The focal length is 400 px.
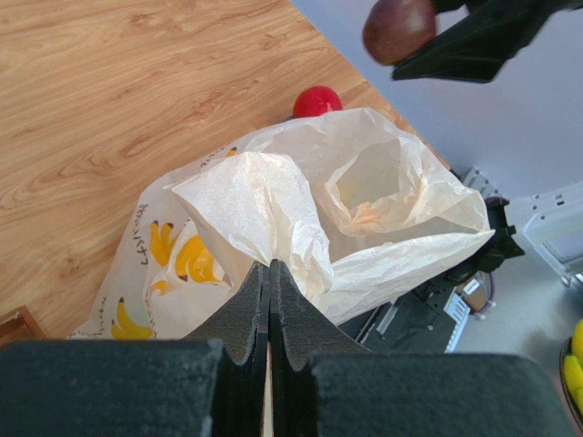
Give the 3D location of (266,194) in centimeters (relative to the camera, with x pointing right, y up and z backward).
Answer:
(-1.1, 1.0, -16.4)

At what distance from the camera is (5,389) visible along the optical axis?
30 millimetres

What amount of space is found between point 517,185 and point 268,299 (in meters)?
0.901

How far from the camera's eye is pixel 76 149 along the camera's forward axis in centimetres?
47.5

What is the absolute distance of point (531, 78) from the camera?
0.741 meters

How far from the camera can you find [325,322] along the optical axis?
3.58 inches

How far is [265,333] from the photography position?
88mm

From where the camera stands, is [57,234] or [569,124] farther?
[569,124]

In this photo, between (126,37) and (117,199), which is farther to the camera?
(126,37)

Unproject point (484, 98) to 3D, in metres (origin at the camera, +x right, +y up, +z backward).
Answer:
(0.383, 0.239, -0.798)

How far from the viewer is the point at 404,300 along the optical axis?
61.1 centimetres

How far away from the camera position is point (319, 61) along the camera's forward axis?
80.5 cm

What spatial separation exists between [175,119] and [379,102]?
1.502 feet

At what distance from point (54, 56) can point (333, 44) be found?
583 mm

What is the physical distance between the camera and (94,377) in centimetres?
3.1

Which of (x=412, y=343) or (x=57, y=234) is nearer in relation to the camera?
(x=57, y=234)

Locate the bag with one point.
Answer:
(352, 181)

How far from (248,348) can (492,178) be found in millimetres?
934
